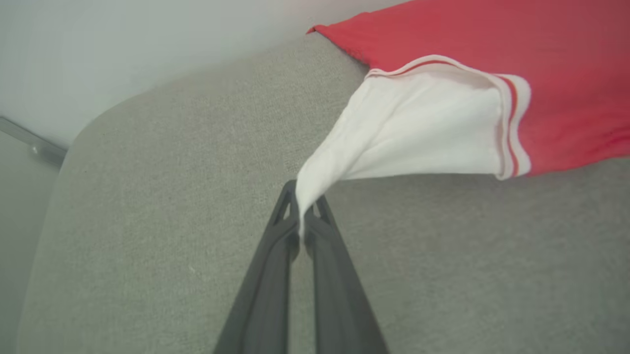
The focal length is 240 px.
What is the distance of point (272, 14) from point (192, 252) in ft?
1.393

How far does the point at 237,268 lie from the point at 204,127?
0.160m

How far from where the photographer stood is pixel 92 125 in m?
0.334

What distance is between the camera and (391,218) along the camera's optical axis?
18.2cm

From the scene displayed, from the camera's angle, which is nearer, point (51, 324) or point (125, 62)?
point (51, 324)

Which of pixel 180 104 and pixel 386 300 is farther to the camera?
pixel 180 104

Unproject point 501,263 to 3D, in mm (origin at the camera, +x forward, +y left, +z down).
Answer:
(159, -128, 64)

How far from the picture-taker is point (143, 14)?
376 mm

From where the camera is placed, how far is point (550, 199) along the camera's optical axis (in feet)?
0.560

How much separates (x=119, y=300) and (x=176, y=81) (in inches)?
10.86

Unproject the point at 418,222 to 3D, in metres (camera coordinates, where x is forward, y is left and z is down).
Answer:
(0.178, -0.078, 0.039)

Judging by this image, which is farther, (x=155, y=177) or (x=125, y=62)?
(x=125, y=62)

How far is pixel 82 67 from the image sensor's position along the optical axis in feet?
1.352

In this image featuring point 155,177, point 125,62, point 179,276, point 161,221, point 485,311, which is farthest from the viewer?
point 125,62

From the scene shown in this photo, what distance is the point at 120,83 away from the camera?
45.9 centimetres

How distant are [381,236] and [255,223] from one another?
10.0 centimetres

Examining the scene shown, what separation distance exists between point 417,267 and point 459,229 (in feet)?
0.138

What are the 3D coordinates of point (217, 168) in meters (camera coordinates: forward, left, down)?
(0.233, 0.093, -0.001)

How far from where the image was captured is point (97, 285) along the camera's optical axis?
0.661 feet

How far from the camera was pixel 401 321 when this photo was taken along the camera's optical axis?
0.503ft

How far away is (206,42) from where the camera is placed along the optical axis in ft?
1.442

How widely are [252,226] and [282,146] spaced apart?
0.080 meters

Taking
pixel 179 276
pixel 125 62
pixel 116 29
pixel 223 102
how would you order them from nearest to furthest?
pixel 179 276
pixel 223 102
pixel 116 29
pixel 125 62
